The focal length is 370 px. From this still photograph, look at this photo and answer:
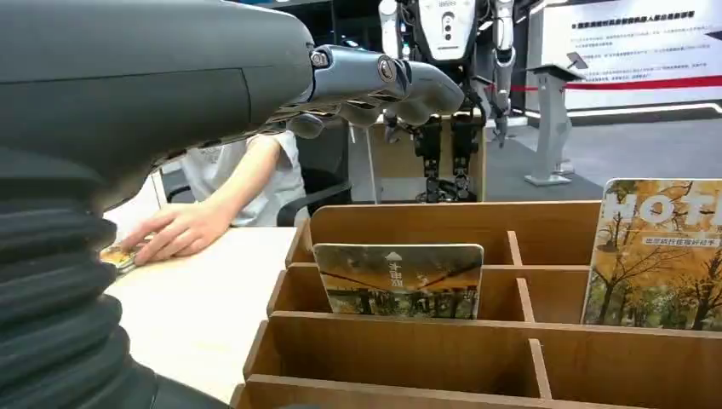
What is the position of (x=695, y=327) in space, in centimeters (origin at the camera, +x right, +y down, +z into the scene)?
(10.9, 3.9, 12.2)

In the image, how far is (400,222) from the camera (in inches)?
6.26

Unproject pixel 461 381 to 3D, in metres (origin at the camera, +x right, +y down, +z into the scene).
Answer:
(0.031, 0.058, 0.123)

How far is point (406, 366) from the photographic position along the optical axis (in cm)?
12.6

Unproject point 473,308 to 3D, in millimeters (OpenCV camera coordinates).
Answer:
(33, 31, 117)

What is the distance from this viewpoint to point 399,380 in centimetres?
12.8

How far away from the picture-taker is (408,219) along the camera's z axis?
158 mm

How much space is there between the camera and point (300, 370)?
13.6 cm

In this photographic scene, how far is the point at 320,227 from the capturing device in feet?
0.538

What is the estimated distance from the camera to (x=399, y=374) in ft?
0.419

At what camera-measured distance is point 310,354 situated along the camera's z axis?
133 mm

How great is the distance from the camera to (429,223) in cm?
15.7
